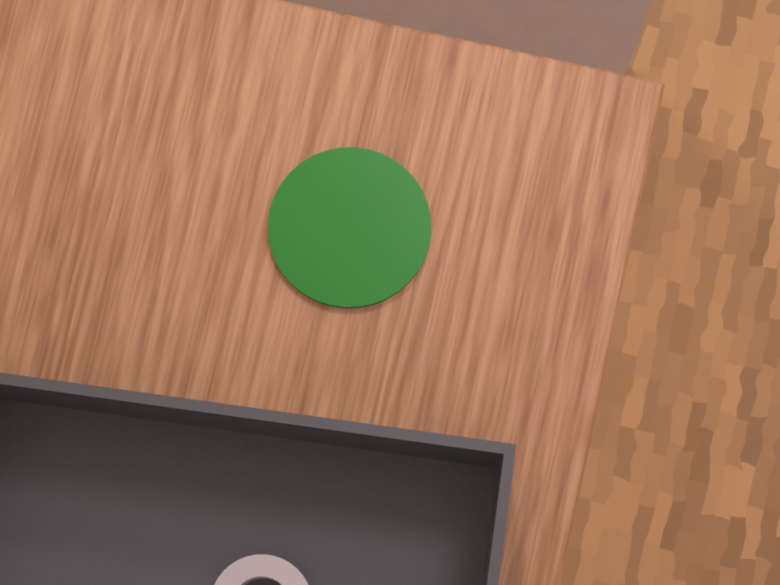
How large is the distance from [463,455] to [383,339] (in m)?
0.092

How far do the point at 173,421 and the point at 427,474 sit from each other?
5.63 inches

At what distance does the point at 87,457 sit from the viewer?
122.8cm

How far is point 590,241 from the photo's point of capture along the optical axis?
1.254 metres

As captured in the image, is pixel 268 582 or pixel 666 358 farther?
pixel 666 358

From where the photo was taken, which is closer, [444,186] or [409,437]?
[409,437]

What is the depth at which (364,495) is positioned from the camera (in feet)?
4.018

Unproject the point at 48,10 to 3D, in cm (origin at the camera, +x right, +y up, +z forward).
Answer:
(-19.6, 16.2, 127.7)

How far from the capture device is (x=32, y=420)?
123.2cm

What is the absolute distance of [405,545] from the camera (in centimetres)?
122.0

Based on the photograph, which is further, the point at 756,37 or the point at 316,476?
the point at 756,37

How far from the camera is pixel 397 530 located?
48.07 inches

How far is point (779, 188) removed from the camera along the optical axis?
203.0cm

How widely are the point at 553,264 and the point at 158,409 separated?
24.0 cm

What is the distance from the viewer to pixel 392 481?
48.27 inches

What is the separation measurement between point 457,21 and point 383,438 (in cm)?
87.2

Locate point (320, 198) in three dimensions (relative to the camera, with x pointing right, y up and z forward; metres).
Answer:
(-0.039, 0.053, 1.254)

